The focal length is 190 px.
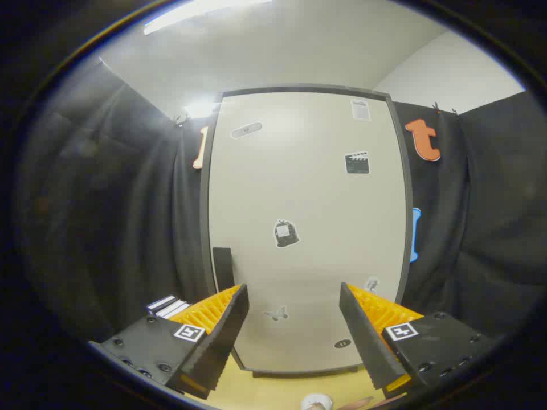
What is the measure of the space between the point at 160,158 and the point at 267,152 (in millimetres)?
875

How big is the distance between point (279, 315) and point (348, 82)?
7.398ft

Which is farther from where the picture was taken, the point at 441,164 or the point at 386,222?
the point at 441,164

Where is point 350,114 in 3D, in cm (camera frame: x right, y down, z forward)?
(13.0, -19.1, 27.9)

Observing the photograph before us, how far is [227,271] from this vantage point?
0.263m

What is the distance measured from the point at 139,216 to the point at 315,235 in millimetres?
837

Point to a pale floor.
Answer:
[272,393]

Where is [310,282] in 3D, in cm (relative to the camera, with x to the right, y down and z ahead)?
(5.6, 14.1, 26.9)

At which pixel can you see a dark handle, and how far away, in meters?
(223, 267), 0.265 meters

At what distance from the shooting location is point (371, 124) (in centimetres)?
27.3

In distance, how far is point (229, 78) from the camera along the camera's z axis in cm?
150.6

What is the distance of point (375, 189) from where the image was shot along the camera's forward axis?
26.7 centimetres

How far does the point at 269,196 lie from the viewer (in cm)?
28.6

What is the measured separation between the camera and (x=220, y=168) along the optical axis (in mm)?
299

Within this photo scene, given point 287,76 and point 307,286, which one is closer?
point 307,286

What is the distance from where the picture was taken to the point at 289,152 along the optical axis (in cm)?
28.7

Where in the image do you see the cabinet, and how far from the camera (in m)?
(306, 228), 0.277 m

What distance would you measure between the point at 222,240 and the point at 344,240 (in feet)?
0.635

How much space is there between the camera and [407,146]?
635mm

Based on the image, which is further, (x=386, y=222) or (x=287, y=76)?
(x=287, y=76)
